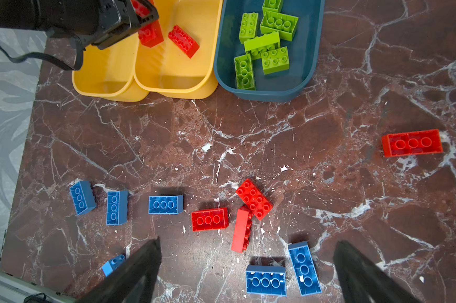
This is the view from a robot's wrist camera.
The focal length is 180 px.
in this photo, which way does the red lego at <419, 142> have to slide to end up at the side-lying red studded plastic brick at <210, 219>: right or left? left
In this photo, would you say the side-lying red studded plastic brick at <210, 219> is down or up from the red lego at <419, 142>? down
